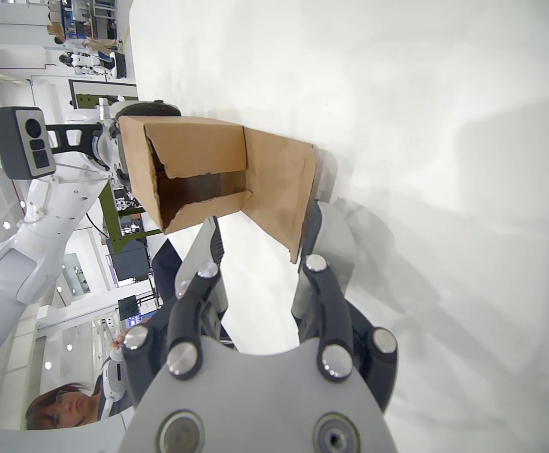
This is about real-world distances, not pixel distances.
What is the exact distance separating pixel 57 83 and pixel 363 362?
674.3 centimetres

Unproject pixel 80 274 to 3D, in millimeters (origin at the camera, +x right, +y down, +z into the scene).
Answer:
(-4661, 1496, 4731)

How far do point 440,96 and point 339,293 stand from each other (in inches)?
3.19

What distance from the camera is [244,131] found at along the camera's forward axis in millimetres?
170

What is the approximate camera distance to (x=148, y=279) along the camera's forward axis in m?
4.971

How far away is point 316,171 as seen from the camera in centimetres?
12.6

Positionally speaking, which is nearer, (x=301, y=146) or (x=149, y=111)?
(x=301, y=146)

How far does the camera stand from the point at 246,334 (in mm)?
296

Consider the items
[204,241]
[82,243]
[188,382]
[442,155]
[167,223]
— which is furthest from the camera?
[82,243]

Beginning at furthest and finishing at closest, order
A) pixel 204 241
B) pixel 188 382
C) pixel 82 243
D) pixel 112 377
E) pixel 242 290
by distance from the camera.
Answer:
pixel 82 243
pixel 112 377
pixel 242 290
pixel 204 241
pixel 188 382

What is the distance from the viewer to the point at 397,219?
3.63 inches

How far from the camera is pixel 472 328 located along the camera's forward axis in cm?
7.4

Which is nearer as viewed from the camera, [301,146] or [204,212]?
[301,146]

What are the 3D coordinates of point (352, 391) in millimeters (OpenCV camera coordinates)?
(22, 47, 50)

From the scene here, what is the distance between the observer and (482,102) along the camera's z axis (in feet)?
0.196

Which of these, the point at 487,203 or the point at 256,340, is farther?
the point at 256,340

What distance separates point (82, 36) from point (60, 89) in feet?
4.489

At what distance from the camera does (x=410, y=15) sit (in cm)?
6.9

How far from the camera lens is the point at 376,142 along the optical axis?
0.303 ft

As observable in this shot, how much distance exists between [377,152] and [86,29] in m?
5.996

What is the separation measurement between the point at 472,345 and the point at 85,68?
5400 millimetres

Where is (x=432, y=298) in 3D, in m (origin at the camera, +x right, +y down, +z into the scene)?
(0.074, 0.038, 0.086)

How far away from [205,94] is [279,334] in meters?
0.277
